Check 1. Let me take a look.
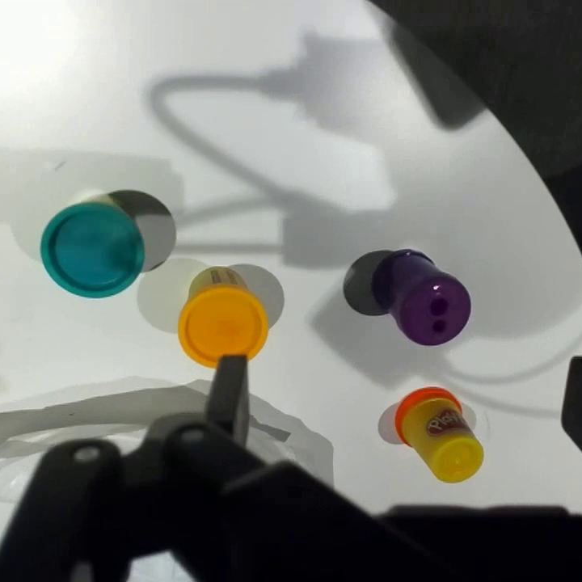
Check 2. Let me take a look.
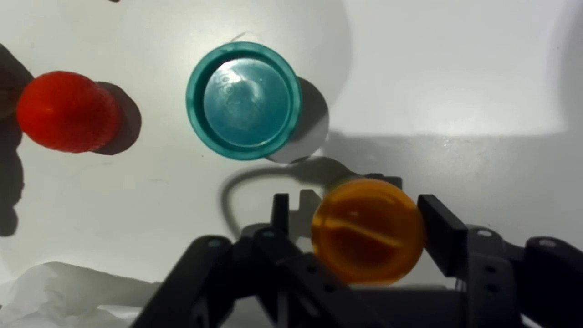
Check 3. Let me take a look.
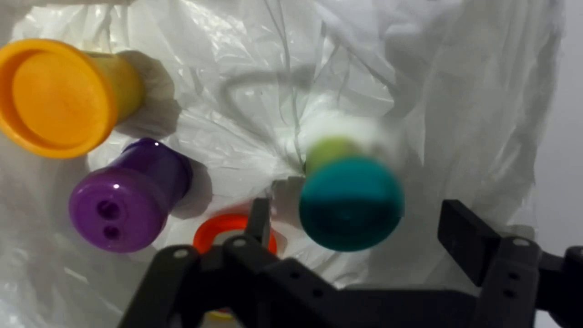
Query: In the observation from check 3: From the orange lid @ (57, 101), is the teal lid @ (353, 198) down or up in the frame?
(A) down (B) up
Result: A
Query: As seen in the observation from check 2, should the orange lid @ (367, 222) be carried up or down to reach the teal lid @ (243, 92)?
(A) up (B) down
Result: A
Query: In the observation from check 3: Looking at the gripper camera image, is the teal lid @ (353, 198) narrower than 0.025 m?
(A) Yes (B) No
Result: B
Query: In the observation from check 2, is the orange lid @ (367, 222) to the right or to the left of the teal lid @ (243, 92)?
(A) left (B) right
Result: B
